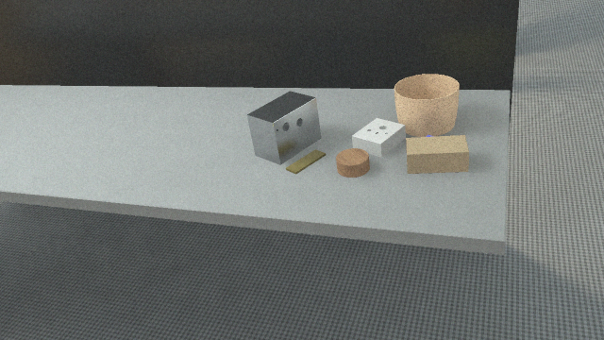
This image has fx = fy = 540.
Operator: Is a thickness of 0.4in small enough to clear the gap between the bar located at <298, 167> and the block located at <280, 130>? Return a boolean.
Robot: true
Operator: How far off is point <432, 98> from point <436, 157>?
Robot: 9.6in
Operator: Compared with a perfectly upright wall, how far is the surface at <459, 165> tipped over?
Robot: 0 deg
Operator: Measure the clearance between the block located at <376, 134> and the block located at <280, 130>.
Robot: 3.4in
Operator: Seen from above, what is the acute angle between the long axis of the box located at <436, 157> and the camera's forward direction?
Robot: 77 deg
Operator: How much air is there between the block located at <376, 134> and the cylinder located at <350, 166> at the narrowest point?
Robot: 1.1in
